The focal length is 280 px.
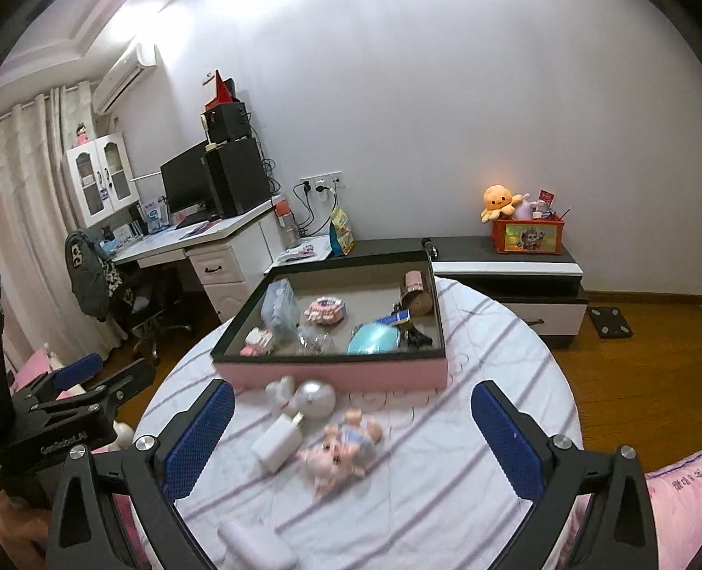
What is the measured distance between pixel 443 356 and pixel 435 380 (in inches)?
1.40

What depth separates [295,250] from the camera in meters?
1.50

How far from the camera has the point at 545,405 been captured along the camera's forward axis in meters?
0.22

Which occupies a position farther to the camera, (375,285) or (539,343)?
(375,285)

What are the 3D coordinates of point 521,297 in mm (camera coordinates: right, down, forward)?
(704, 41, 1025)

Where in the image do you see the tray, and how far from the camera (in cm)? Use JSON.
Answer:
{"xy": [337, 376], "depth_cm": 29.1}

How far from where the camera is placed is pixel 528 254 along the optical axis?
1.08 meters

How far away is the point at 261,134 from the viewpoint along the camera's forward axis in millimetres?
1370

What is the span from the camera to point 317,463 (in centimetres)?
20.6

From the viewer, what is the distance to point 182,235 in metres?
1.33

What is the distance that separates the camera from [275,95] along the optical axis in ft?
4.03

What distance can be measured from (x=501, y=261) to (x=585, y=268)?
0.68 metres

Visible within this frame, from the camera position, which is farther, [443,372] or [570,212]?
[570,212]

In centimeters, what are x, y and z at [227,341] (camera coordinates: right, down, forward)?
(-16.9, 7.6, 35.6)

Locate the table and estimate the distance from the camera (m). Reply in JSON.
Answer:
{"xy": [508, 355], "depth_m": 0.292}

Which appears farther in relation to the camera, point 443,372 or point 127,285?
point 127,285

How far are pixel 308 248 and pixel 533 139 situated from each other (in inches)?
48.71

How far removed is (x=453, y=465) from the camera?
20.0cm

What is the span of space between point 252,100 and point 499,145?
130.4 centimetres
